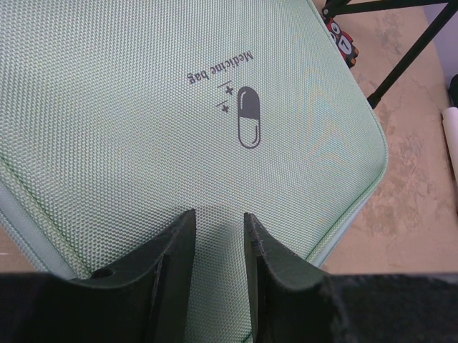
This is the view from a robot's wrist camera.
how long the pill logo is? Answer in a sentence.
My estimate is 3.9 centimeters.

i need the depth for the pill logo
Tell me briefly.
Depth: 17.1 centimeters.

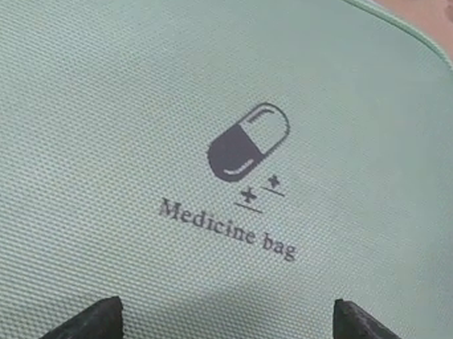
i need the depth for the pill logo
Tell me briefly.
Depth: 19.0 centimeters.

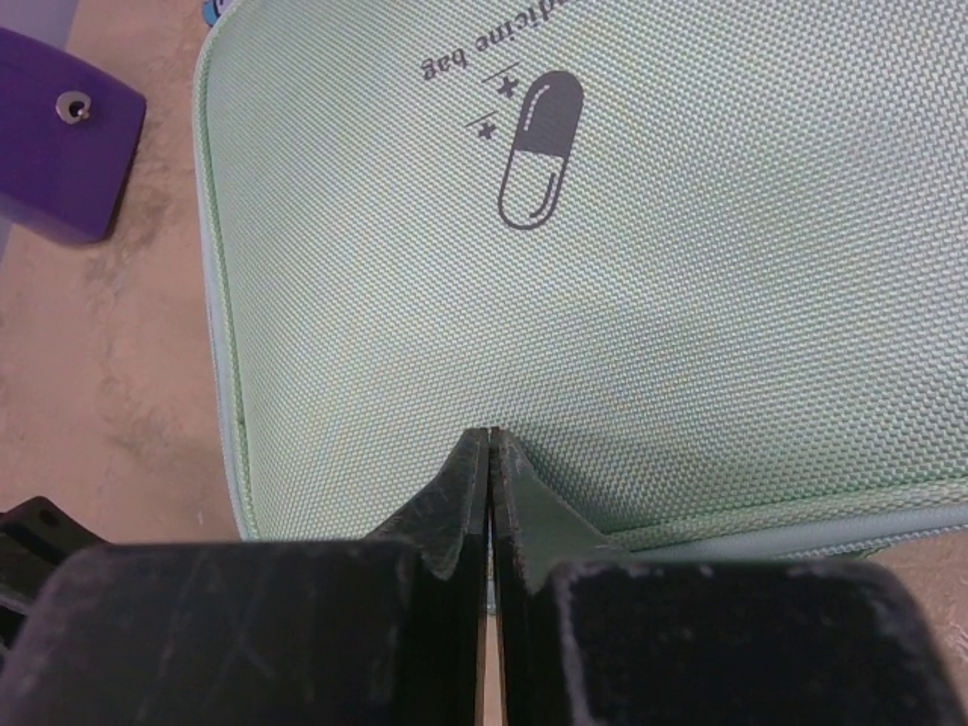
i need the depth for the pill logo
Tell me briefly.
Depth: 14.6 centimeters.

